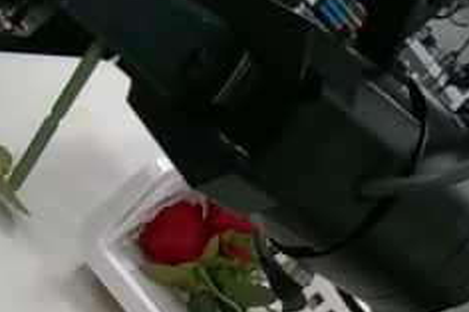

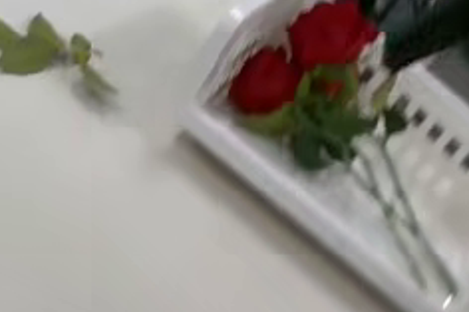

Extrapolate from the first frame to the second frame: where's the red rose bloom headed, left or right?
Right.

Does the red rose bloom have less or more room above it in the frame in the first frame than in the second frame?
More.

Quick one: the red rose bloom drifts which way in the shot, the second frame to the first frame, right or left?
Left.

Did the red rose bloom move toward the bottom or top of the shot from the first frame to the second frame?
Top.

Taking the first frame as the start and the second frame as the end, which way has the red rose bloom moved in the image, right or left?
Right.

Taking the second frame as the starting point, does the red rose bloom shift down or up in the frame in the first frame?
Down.

